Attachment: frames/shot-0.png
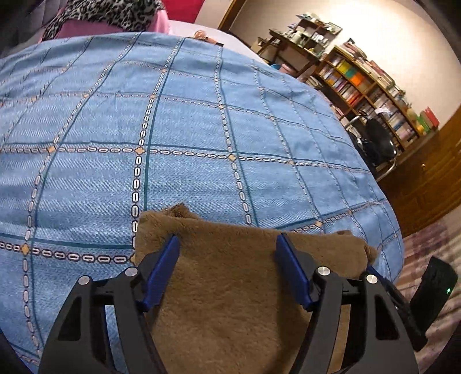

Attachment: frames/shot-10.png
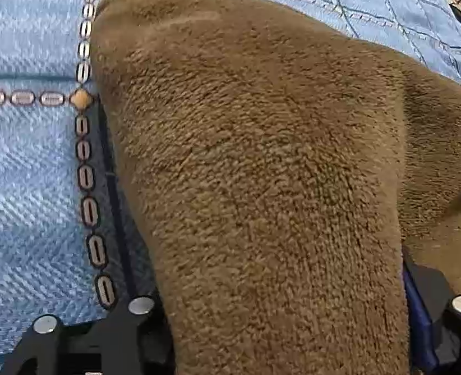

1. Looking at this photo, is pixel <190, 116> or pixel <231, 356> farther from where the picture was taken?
Pixel <190, 116>
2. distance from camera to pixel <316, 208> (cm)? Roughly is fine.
About 8 centimeters
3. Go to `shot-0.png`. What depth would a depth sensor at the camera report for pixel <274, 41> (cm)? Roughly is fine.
About 240 centimeters
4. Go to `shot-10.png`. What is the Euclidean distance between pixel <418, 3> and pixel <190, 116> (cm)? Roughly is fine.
About 61 centimeters
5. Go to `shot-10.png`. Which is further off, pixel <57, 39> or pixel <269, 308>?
Pixel <57, 39>
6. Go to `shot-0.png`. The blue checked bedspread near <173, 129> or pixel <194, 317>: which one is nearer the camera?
Pixel <194, 317>
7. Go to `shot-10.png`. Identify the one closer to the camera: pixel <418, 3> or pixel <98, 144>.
Pixel <98, 144>
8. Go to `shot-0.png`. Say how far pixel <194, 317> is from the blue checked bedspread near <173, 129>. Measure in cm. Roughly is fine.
About 23 centimeters
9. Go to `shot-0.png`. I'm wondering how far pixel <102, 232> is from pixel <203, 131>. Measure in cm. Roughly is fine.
About 20 centimeters
